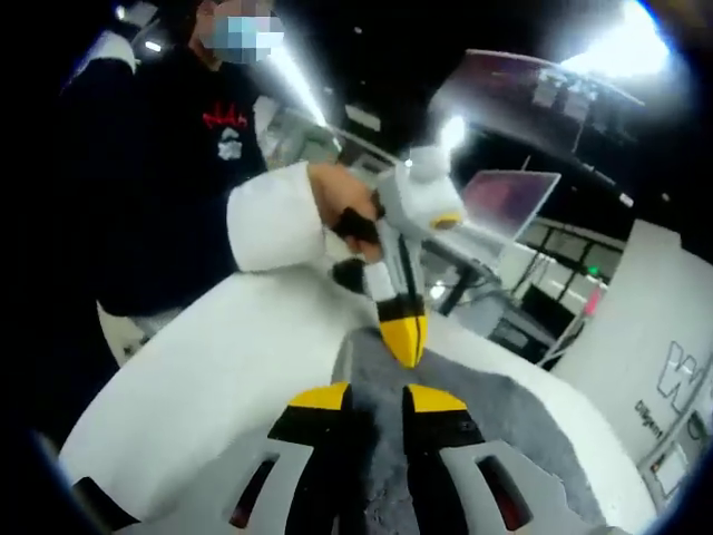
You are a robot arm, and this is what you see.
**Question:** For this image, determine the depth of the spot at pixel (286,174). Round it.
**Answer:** ~20 centimeters.

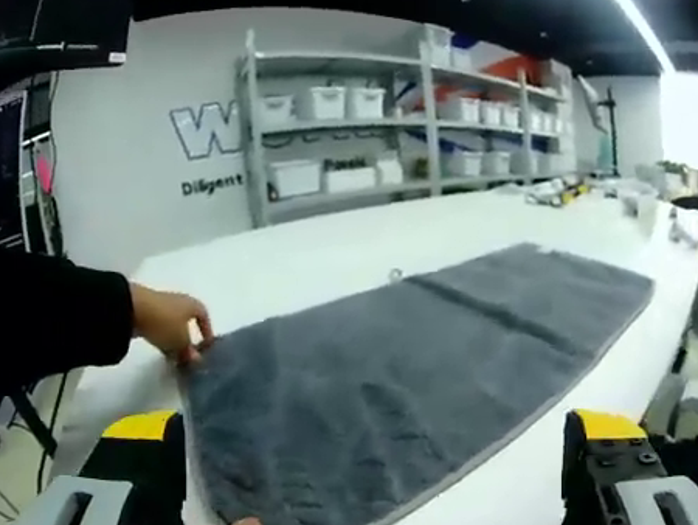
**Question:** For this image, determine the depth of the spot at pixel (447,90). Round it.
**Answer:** ~340 centimeters.

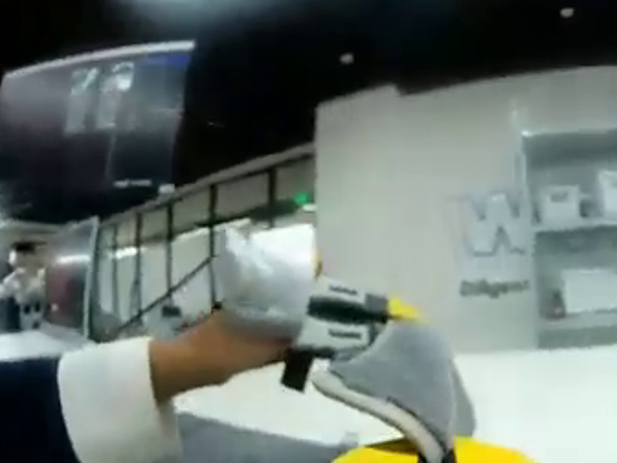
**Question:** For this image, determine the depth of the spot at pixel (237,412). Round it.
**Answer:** ~66 centimeters.

